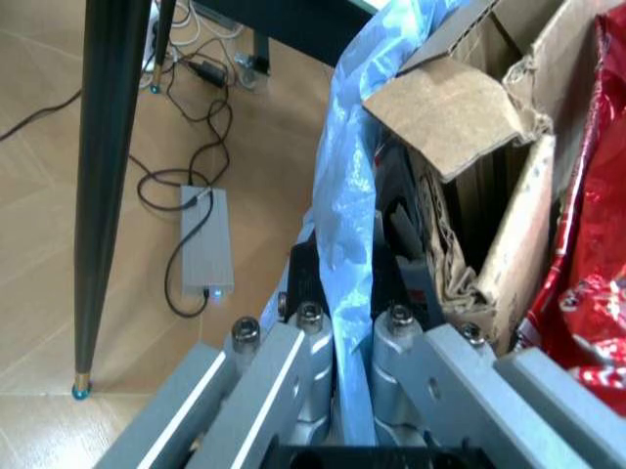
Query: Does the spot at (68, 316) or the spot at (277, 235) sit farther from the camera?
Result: It would be the spot at (277, 235).
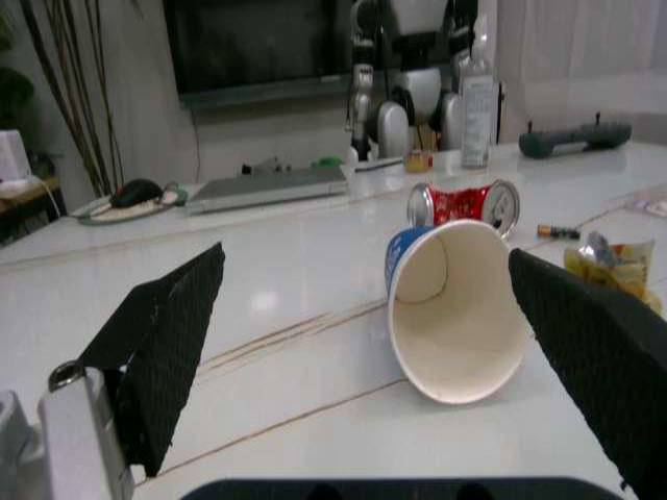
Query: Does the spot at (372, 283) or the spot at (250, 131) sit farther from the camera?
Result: It would be the spot at (250, 131).
